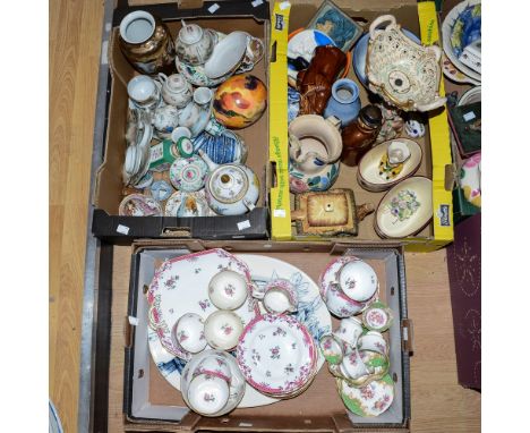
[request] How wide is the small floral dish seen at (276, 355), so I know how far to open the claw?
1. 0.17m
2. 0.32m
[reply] 1
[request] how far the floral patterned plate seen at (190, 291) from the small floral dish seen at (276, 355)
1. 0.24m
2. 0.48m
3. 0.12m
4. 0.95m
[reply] 1
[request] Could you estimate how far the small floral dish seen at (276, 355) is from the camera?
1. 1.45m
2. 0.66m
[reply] 1
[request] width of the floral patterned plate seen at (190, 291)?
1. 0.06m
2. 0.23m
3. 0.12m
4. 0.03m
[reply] 2
